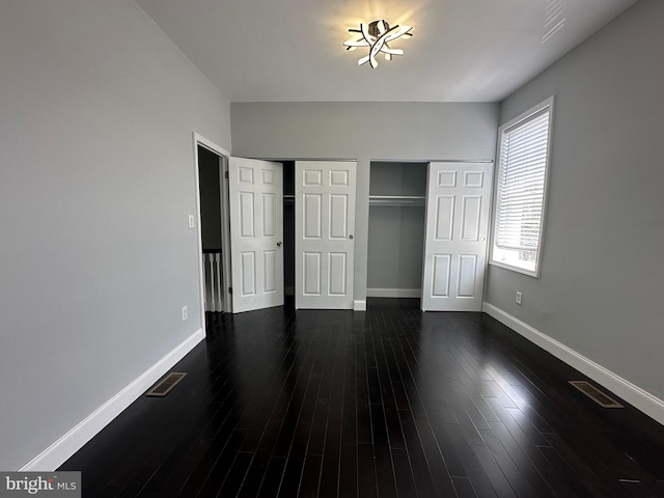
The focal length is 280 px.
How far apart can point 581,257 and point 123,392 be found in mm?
3704

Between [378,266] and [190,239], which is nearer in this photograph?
[190,239]

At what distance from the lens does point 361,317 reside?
3.68m

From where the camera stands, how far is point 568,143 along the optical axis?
8.46 feet

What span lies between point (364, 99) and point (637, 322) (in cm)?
336

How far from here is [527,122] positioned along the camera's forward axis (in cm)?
315

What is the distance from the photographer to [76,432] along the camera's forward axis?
4.99 feet

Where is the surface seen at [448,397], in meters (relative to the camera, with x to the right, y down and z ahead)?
(0.84, 1.08, 2.02)

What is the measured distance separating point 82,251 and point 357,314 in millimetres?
2974

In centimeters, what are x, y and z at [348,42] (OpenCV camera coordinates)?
(14, -175, 236)

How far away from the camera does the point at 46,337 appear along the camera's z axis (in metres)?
1.37

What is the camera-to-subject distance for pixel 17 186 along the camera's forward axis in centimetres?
123

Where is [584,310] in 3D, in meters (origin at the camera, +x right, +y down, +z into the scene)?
(2.15, 0.52, 2.37)

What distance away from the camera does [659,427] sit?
1.74 m

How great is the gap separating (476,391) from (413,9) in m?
2.84

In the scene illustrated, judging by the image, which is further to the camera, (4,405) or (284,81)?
(284,81)

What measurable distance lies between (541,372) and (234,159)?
3.93 meters

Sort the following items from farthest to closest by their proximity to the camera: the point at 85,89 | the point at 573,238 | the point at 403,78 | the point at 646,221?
1. the point at 403,78
2. the point at 573,238
3. the point at 646,221
4. the point at 85,89

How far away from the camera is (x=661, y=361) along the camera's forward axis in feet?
5.89

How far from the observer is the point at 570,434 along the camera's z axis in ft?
5.52

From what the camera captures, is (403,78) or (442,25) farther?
(403,78)

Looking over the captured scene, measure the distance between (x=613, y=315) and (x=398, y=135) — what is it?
2842 mm

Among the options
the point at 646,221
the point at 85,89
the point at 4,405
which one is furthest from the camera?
the point at 646,221
